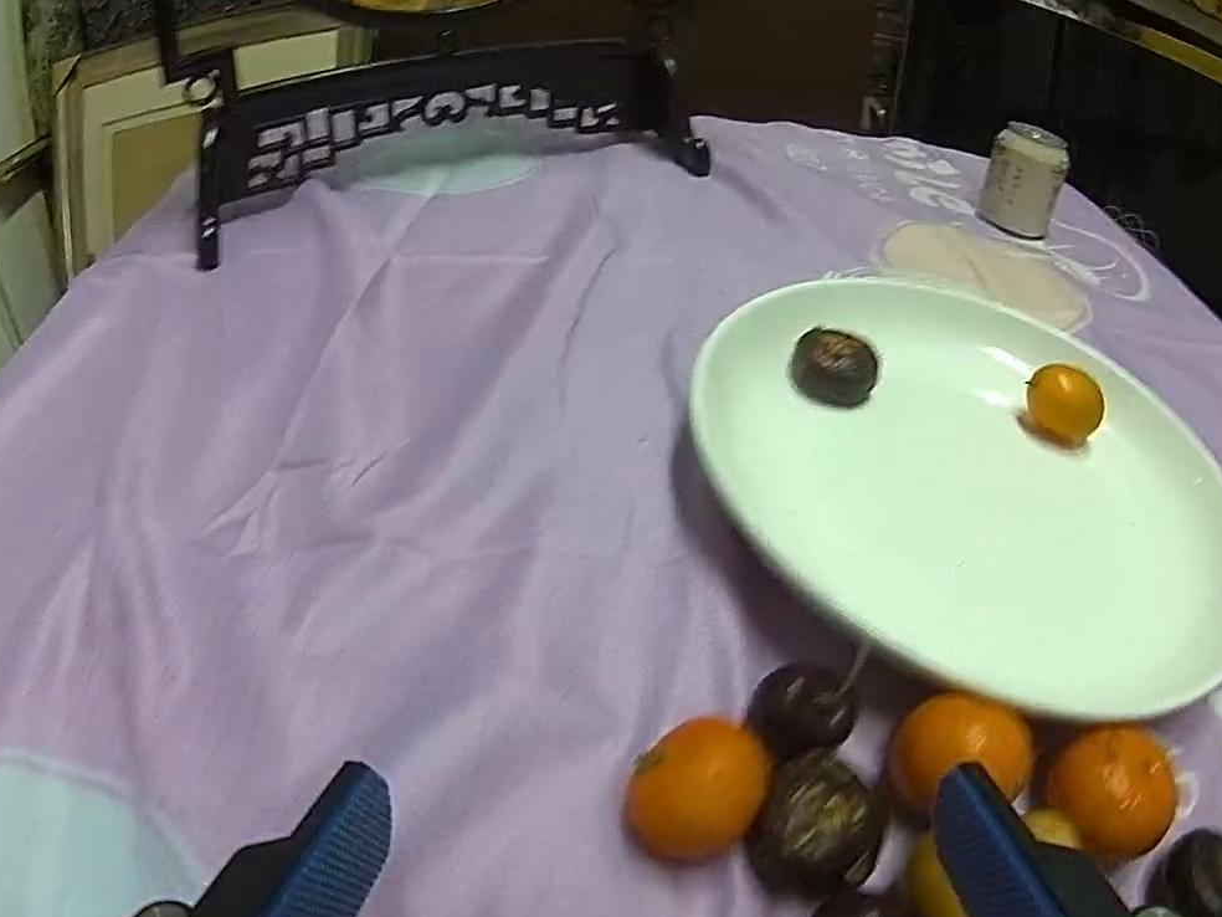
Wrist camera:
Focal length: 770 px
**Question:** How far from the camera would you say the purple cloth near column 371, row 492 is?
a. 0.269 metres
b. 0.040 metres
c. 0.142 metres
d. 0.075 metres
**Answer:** a

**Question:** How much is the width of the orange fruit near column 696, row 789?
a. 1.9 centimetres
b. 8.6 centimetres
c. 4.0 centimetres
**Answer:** c

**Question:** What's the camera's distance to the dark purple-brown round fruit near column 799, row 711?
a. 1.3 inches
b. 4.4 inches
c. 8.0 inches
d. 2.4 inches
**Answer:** c

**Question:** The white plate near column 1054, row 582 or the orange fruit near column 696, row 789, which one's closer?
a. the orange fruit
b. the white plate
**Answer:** a

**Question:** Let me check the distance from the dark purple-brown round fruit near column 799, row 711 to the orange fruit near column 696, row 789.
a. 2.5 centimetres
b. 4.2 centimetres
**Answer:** b

